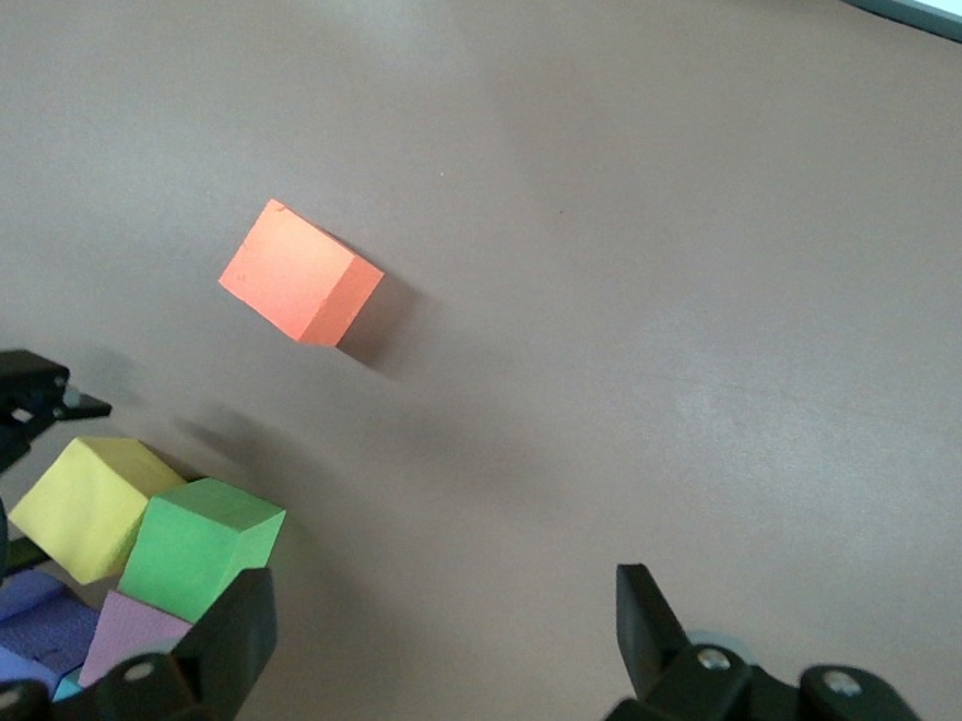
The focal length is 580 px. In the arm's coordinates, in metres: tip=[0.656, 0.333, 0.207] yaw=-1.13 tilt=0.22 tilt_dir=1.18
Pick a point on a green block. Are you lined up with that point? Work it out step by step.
Green block: at (205, 529)
Spot straight below the gripper: (514, 472)
Error right in the picture ≈ -0.172 m
Error up in the picture ≈ -0.026 m
Picture right, in the arm's axes = (cos(yaw), sin(yaw)) = (cos(-1.13), sin(-1.13)) = (0.427, -0.904)
Picture up, in the arm's axes = (-sin(yaw), cos(yaw)) = (0.904, 0.427)
Move = error right × picture right + error up × picture up = -0.172 × (0.427, -0.904) + (-0.026) × (0.904, 0.427) = (-0.097, 0.144) m
New position = tip + move = (0.656, 0.333) + (-0.097, 0.144) = (0.559, 0.477) m
Distance to move = √((-0.097)² + 0.144²) = 0.174 m
Lined up (within 0.02 m)? 0.174 ≥ 0.02, so no
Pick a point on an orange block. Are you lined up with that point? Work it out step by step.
Orange block: at (308, 284)
Spot straight below the gripper: (514, 472)
Error right in the picture ≈ -0.109 m
Error up in the picture ≈ 0.112 m
Picture right, in the arm's axes = (cos(yaw), sin(yaw)) = (cos(-1.13), sin(-1.13)) = (0.427, -0.904)
Picture up, in the arm's axes = (-sin(yaw), cos(yaw)) = (0.904, 0.427)
Move = error right × picture right + error up × picture up = -0.109 × (0.427, -0.904) + 0.112 × (0.904, 0.427) = (0.055, 0.146) m
New position = tip + move = (0.656, 0.333) + (0.055, 0.146) = (0.711, 0.479) m
Distance to move = √(0.055² + 0.146²) = 0.156 m
Lined up (within 0.02 m)? 0.156 ≥ 0.02, so no
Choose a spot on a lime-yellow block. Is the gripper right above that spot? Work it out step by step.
Lime-yellow block: at (84, 506)
Spot straight below the gripper: (514, 472)
Error right in the picture ≈ -0.249 m
Error up in the picture ≈ -0.015 m
Picture right, in the arm's axes = (cos(yaw), sin(yaw)) = (cos(-1.13), sin(-1.13)) = (0.427, -0.904)
Picture up, in the arm's axes = (-sin(yaw), cos(yaw)) = (0.904, 0.427)
Move = error right × picture right + error up × picture up = -0.249 × (0.427, -0.904) + (-0.015) × (0.904, 0.427) = (-0.120, 0.219) m
New position = tip + move = (0.656, 0.333) + (-0.120, 0.219) = (0.536, 0.552) m
Distance to move = √((-0.120)² + 0.219²) = 0.250 m
Lined up (within 0.02 m)? 0.250 ≥ 0.02, so no
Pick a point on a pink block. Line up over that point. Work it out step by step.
Pink block: at (131, 627)
Spot straight below the gripper: (514, 472)
Error right in the picture ≈ -0.217 m
Error up in the picture ≈ -0.082 m
Picture right, in the arm's axes = (cos(yaw), sin(yaw)) = (cos(-1.13), sin(-1.13)) = (0.427, -0.904)
Picture up, in the arm's axes = (-sin(yaw), cos(yaw)) = (0.904, 0.427)
Move = error right × picture right + error up × picture up = -0.217 × (0.427, -0.904) + (-0.082) × (0.904, 0.427) = (-0.167, 0.161) m
New position = tip + move = (0.656, 0.333) + (-0.167, 0.161) = (0.489, 0.494) m
Distance to move = √((-0.167)² + 0.161²) = 0.232 m
Lined up before moving (within 0.02 m)? 0.232 ≥ 0.02, so no
